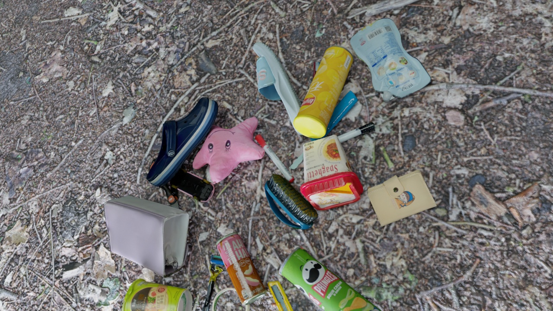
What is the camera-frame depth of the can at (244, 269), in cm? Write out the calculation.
Edge pixels: (225, 235), (256, 300)
Real size parallel to the image plane ~ 15.7 cm
Size in the image = sqrt((256 - 225)**2 + (300 - 235)**2) = 72 px
Focal length ~ 400 px
Distance = focal length * real size / size in the image = 400 * 15.7 / 72 = 87.2 cm
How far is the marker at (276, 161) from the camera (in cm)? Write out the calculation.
Edge pixels: (256, 135), (293, 182)
Real size parallel to the image plane ~ 13.9 cm
Size in the image = sqrt((293 - 256)**2 + (182 - 135)**2) = 60 px
Distance = focal length * real size / size in the image = 400 * 13.9 / 60 = 92.7 cm
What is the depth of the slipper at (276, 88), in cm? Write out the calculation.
Edge pixels: (253, 46), (293, 119)
Real size parallel to the image plane ~ 19.5 cm
Size in the image = sqrt((293 - 253)**2 + (119 - 46)**2) = 83 px
Distance = focal length * real size / size in the image = 400 * 19.5 / 83 = 94.0 cm
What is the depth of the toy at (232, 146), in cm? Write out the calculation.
Edge pixels: (192, 163), (257, 127)
Real size parallel to the image plane ~ 17.4 cm
Size in the image = sqrt((257 - 192)**2 + (163 - 127)**2) = 74 px
Distance = focal length * real size / size in the image = 400 * 17.4 / 74 = 94.1 cm
